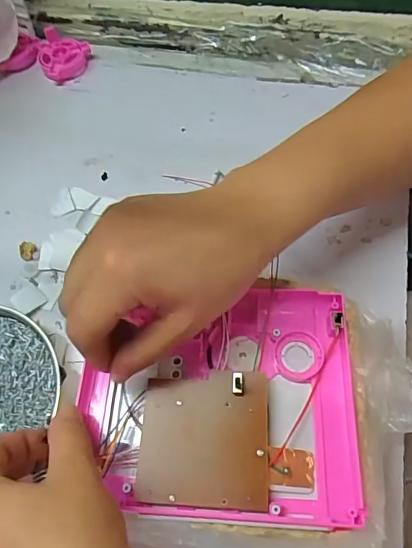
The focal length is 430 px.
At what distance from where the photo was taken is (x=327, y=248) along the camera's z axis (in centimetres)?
34.4

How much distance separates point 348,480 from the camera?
239mm

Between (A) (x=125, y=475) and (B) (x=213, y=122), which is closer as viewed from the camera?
(A) (x=125, y=475)

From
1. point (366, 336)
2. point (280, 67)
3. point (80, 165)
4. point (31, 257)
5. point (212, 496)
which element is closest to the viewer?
point (212, 496)

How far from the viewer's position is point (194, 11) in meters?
0.478

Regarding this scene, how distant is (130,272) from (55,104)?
331mm

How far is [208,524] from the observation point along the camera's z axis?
229 millimetres

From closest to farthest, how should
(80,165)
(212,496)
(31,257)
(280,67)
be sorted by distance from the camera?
(212,496) → (31,257) → (80,165) → (280,67)

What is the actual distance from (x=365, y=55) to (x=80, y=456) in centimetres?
44.4

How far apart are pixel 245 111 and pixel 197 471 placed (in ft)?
1.101

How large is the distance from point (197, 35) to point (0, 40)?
20.6 centimetres

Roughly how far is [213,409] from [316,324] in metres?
0.086

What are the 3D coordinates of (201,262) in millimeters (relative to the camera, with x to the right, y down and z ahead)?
(-2, -6, 204)

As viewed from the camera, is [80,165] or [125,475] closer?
[125,475]

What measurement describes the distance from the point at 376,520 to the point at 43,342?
0.230 metres

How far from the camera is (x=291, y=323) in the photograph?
28.3 centimetres

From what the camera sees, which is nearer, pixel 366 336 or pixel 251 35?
pixel 366 336

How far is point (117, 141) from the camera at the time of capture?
16.64 inches

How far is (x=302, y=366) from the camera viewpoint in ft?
0.898

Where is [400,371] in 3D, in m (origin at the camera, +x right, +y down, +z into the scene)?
(0.120, 0.060, 0.266)

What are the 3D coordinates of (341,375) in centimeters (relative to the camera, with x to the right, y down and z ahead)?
(8.4, 6.2, 26.6)

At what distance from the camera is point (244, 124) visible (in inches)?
16.98

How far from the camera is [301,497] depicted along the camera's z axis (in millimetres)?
240
